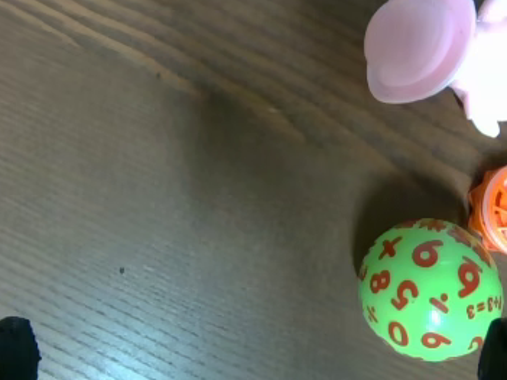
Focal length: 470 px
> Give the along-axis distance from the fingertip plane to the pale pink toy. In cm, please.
About 16.9 cm, forward only.
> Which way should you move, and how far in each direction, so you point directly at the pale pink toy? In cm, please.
Approximately 12.5 cm to the right and 2.5 cm up.
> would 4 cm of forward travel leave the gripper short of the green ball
yes
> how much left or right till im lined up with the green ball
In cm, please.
Best guess: 7.7 cm to the right.
